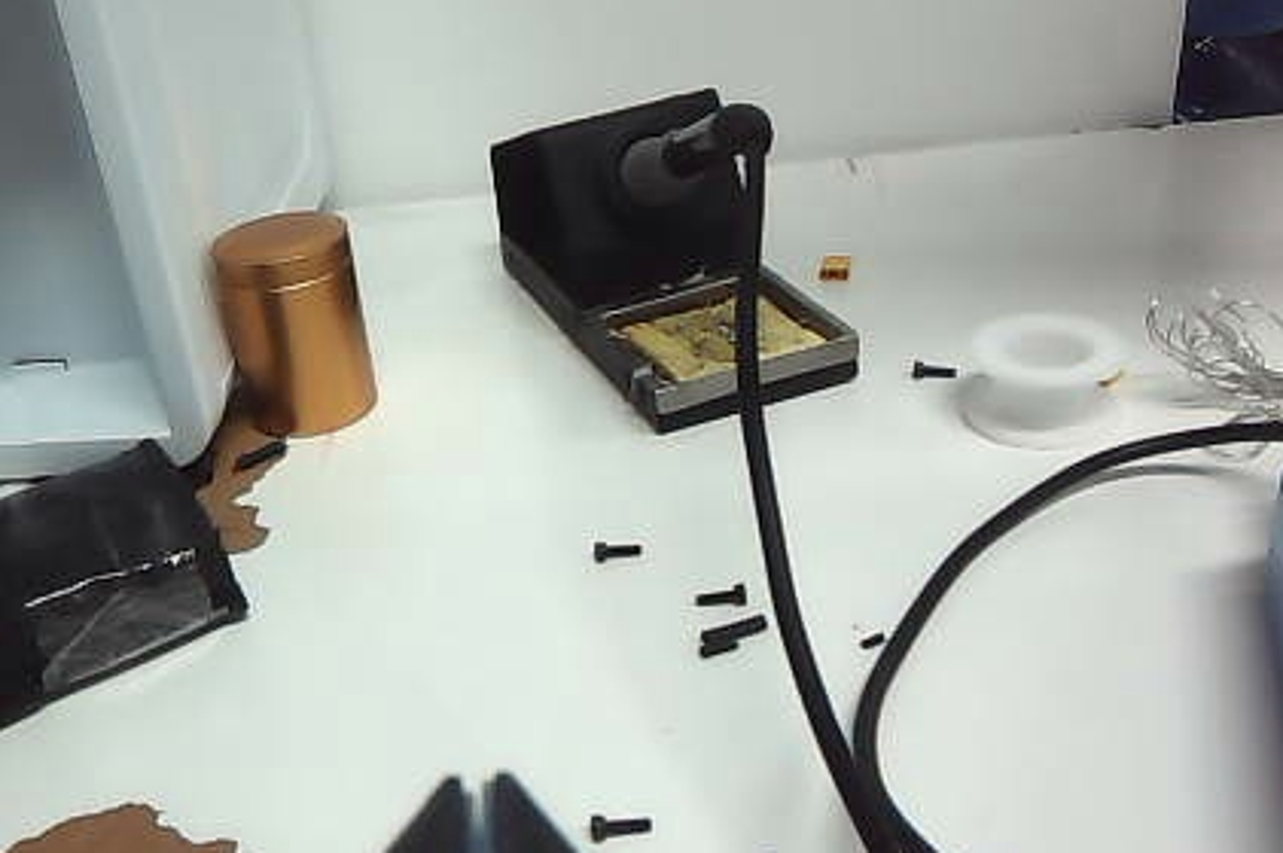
A gripper closing on the copper can at column 291, row 318 needs an opening of about 4.4 centimeters.
Judging by eye, the soldering stand at column 665, row 269 is 51.2 centimeters from the camera.
The segment joining the soldering stand at column 665, row 269 and the copper can at column 291, row 318 has a length of 14.7 centimeters.
Measured end to end, the copper can at column 291, row 318 is approximately 7.5 centimeters.
